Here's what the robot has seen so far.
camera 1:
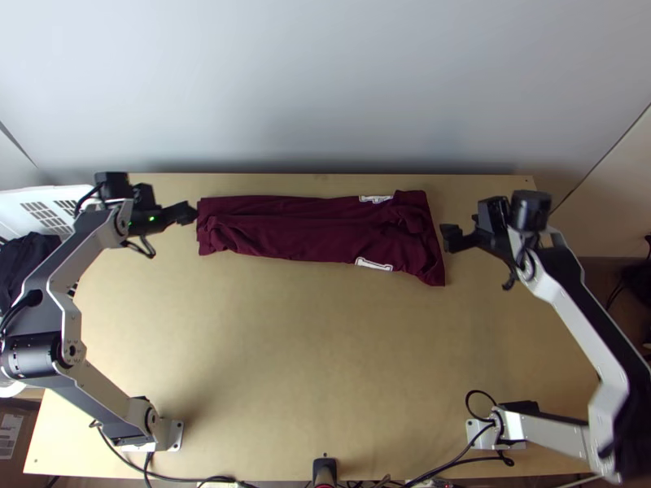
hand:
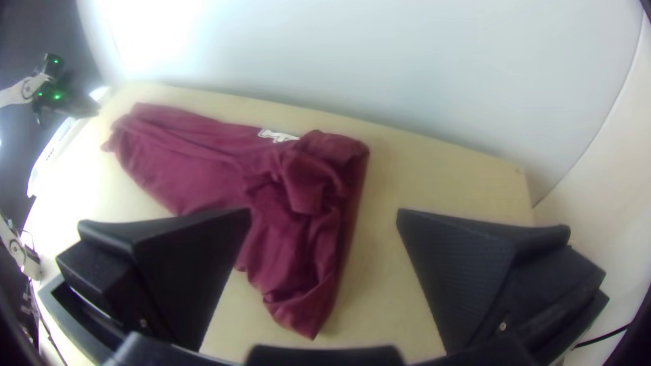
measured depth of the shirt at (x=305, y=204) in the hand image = 26.2 centimetres
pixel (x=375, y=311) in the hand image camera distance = 21.8 centimetres
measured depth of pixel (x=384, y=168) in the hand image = 35.1 centimetres
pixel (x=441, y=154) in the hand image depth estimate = 36.8 centimetres
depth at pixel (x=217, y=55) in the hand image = 56.4 centimetres
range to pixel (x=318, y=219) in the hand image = 25.9 centimetres
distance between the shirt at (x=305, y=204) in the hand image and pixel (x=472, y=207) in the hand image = 25.1 centimetres
